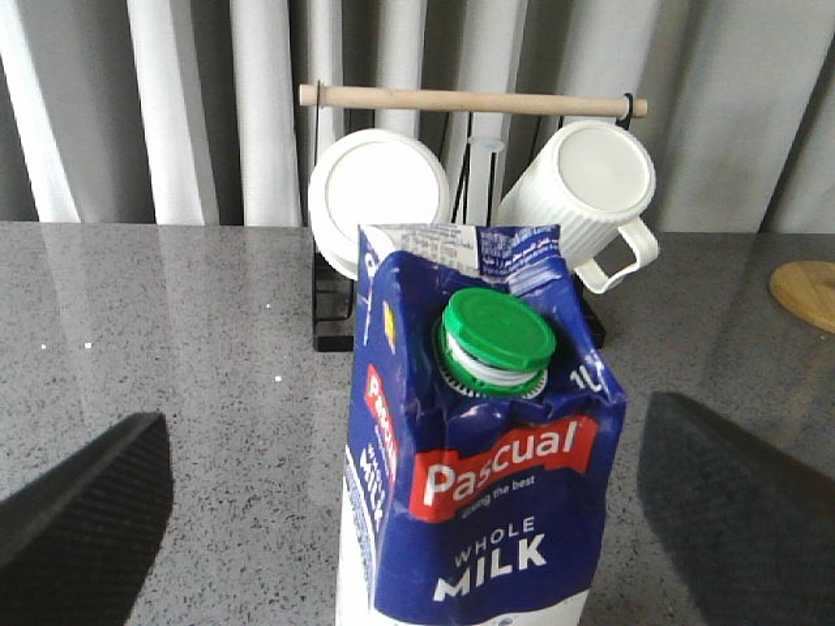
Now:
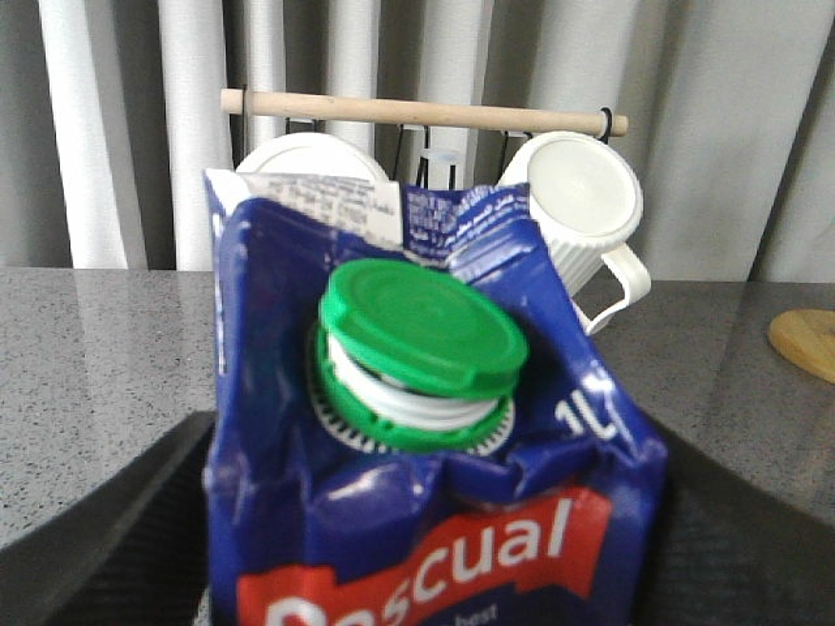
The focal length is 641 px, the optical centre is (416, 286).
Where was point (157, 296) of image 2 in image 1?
[233, 250]
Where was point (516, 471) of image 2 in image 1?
[547, 407]
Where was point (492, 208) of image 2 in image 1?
[535, 245]
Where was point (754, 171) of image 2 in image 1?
[768, 133]
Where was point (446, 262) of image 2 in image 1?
[506, 280]
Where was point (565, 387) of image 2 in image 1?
[576, 363]
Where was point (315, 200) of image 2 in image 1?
[427, 244]
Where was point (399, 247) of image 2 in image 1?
[477, 271]
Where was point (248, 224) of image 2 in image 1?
[398, 269]
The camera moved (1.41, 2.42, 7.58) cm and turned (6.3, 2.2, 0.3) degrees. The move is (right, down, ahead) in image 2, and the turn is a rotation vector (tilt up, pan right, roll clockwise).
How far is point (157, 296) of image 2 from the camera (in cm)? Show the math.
Match in image 1: (233, 250)
Lens distortion: small
With the camera's turn undone = (233, 250) rotated by (-6.3, -2.2, -0.3) degrees = (206, 322)
Parallax in x = 206 − 157 = 49 px
Pixels from centre = 206 − 416 = -210 px
Depth = (focal length × move right − pixels from centre × move ahead) / parallax = (641 × 1.41 − (-210) × 7.58) / 49 = (903.81 − (-1591.8)) / 49 = 2495.61 / 49 = 50.9 cm
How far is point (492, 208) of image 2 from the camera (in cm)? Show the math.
Match in image 1: (535, 245)
Lens distortion: small
With the camera's turn undone = (535, 245) rotated by (-6.3, -2.2, -0.3) degrees = (510, 315)
Parallax in y = 315 − 208 = 107 px
Pixels from centre = 315 − 286 = 29 px
Depth = (focal length × move down − pixels from centre × move ahead) / parallax = (641 × 2.42 − 29 × 7.58) / 107 = (1551.22 − 219.82) / 107 = 1331.4 / 107 = 12.4 cm
